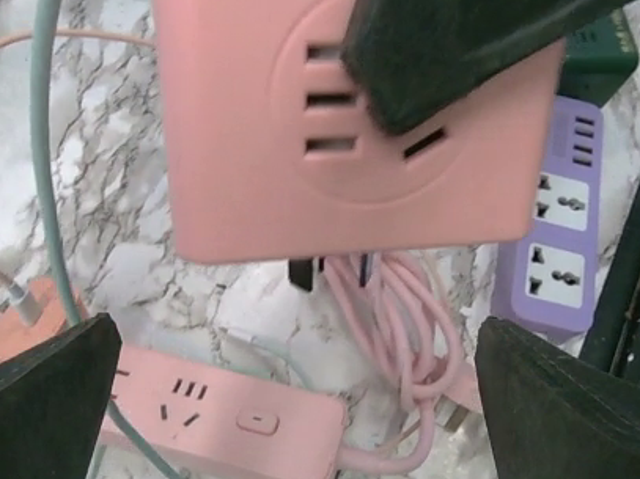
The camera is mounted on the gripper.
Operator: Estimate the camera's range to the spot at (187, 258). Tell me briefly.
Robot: Depth: 3.6 inches.
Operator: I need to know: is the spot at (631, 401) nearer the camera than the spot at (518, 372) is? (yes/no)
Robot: Yes
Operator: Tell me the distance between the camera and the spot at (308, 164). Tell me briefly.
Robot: About 3.4 inches from the camera.
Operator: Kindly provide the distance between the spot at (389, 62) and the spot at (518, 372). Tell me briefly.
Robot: Straight line: 2.7 inches.
